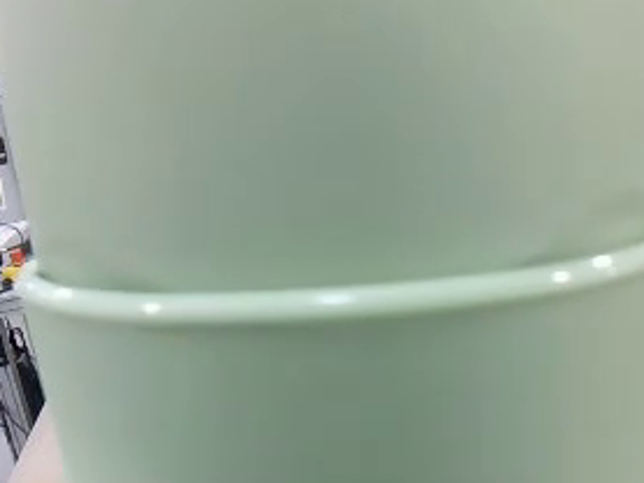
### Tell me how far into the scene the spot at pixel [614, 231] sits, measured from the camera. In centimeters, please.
Roughly 7.0 cm.

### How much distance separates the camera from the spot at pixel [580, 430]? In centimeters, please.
Roughly 7.0 cm.

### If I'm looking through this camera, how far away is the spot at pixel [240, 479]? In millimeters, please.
Roughly 68 mm.

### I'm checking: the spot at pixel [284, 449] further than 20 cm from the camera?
No.

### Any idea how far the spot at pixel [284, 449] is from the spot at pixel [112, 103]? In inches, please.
Roughly 1.2 in.

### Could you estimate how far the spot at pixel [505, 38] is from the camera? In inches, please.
Roughly 2.4 in.

